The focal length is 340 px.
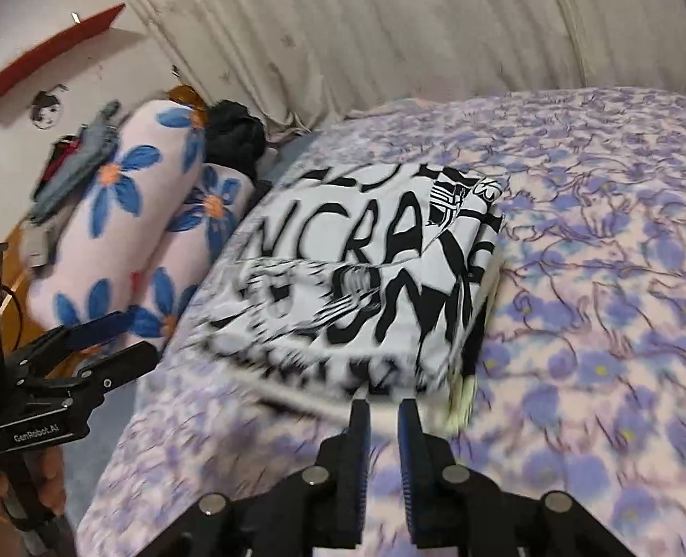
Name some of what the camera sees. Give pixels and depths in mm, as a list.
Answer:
- bed [656,301]: 259 mm
- black-and-white printed shirt [371,278]: 312 mm
- flowered pillows [128,229]: 598 mm

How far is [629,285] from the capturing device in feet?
0.953

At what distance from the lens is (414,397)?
26.0cm

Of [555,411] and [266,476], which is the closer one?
[555,411]

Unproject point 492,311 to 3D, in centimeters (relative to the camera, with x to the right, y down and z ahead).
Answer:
(17.5, 3.6, 36.7)

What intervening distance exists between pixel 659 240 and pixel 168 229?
0.946 meters

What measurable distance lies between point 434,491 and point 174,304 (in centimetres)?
74.9

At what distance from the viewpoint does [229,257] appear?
773mm

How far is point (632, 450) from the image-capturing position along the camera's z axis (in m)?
0.187

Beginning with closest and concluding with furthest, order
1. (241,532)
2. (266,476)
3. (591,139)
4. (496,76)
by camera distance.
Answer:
(241,532)
(266,476)
(591,139)
(496,76)

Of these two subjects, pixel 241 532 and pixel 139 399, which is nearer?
pixel 241 532

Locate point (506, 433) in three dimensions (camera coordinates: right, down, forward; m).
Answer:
(0.153, 0.145, 0.267)

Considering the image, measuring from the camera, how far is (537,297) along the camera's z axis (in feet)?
1.139

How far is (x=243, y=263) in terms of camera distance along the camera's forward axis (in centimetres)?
38.8

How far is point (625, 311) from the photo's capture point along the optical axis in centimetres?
27.5

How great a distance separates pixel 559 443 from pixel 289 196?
0.420m

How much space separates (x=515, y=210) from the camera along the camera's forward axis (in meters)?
0.454

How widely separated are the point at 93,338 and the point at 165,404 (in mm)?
384
